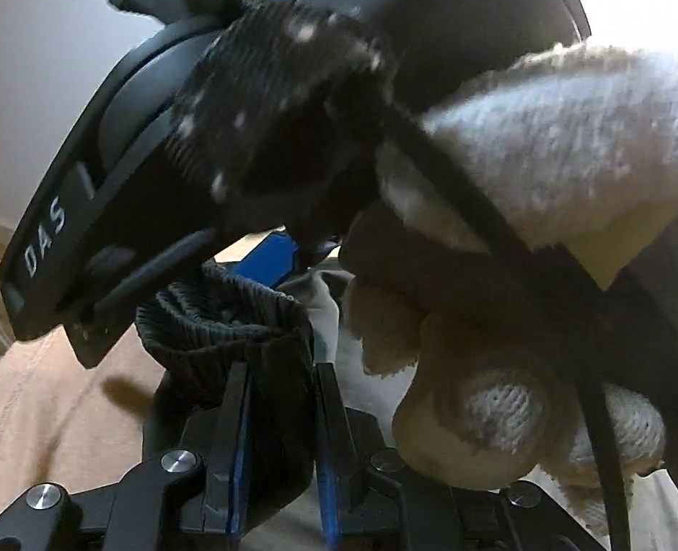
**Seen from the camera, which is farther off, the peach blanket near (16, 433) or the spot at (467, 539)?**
It would be the peach blanket near (16, 433).

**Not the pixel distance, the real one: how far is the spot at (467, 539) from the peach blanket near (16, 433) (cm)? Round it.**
Roughly 16 cm in a straight line.

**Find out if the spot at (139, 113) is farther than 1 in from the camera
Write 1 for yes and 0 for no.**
1

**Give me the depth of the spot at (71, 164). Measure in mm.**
It's roughly 74 mm from the lens.

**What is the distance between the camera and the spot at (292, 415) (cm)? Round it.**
Depth: 11 cm.

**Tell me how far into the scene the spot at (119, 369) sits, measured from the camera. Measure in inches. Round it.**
It's about 7 in away.

